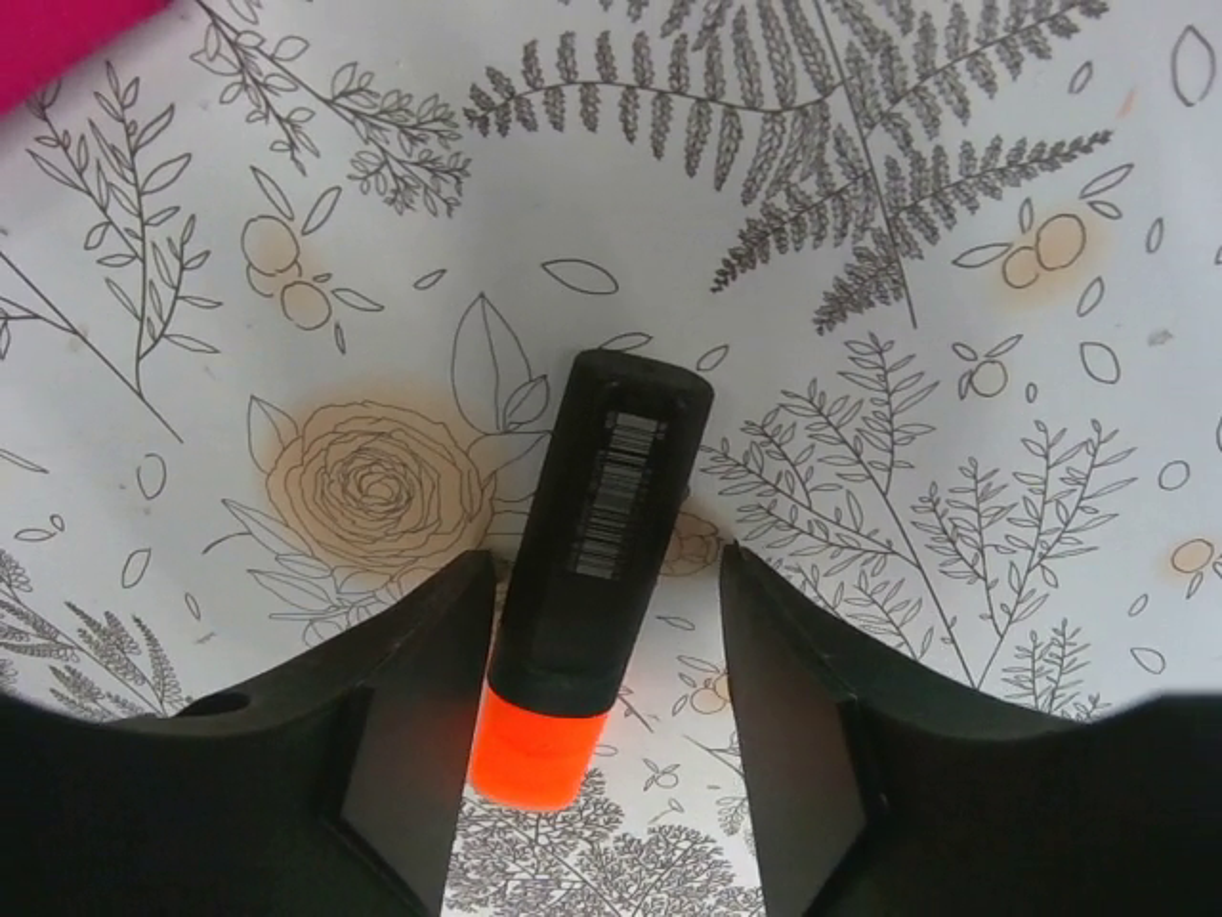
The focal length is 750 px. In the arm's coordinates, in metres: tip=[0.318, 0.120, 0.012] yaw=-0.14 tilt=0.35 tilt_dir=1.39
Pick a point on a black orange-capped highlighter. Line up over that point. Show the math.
Black orange-capped highlighter: pixel (594, 518)
Going straight down, the gripper lands at: (604, 563)
Error right in the image ≈ -0.002 m
Error up in the image ≈ 0.019 m
Image right, in the arm's axes = (cos(yaw), sin(yaw)) = (cos(-0.14), sin(-0.14)) = (0.990, -0.140)
Image up, in the arm's axes = (-sin(yaw), cos(yaw)) = (0.140, 0.990)
Move = error right · image right + error up · image up = -0.002 · (0.990, -0.140) + 0.019 · (0.140, 0.990) = (0.001, 0.019) m
Target = tip + move = (0.318, 0.120) + (0.001, 0.019) = (0.319, 0.139) m
Length of the move = √(0.001² + 0.019²) = 0.019 m
Lined up to begin with (within 0.02 m)? 0.019 < 0.02, so yes
